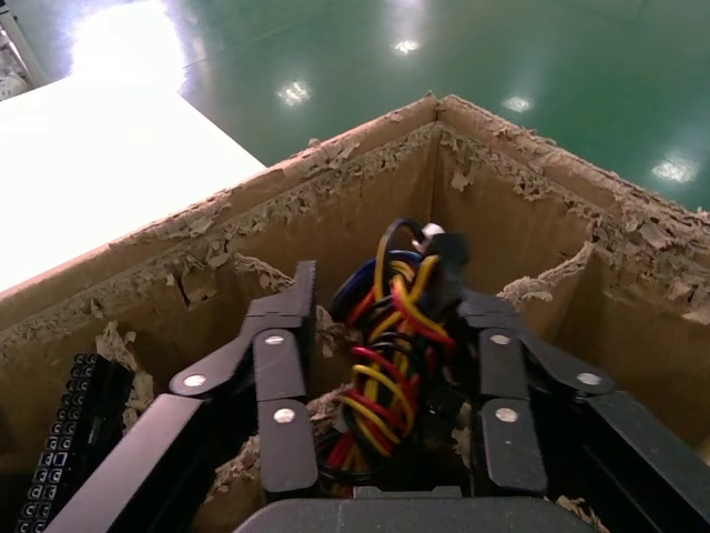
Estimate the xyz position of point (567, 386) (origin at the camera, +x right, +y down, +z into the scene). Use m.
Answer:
(0.043, 0.024, 0.098)

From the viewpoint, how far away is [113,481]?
0.251 feet

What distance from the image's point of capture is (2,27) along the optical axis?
1.014 meters

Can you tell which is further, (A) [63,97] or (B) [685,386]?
(A) [63,97]

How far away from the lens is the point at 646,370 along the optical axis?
18.6cm

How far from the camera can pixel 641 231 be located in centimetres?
16.9

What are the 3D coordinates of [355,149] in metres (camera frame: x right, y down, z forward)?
(0.000, -0.048, 0.200)

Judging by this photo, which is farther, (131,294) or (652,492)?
(131,294)

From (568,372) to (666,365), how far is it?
0.343ft

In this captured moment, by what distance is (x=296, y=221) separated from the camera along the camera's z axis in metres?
0.198

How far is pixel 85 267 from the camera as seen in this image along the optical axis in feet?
0.532

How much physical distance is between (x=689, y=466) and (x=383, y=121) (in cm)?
16.5

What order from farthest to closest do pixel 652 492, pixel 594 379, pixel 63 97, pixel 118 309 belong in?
pixel 63 97, pixel 118 309, pixel 594 379, pixel 652 492

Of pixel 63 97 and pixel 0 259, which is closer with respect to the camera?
pixel 0 259

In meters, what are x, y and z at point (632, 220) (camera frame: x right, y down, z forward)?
(0.096, -0.016, 0.169)

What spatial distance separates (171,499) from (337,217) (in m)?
0.142

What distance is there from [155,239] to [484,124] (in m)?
0.137

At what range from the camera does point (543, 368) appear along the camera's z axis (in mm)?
105

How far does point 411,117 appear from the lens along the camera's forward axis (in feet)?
0.692

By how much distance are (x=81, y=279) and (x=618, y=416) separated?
0.531 ft

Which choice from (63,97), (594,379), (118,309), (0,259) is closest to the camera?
(594,379)

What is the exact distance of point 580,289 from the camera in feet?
0.636

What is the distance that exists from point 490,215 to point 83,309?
167mm
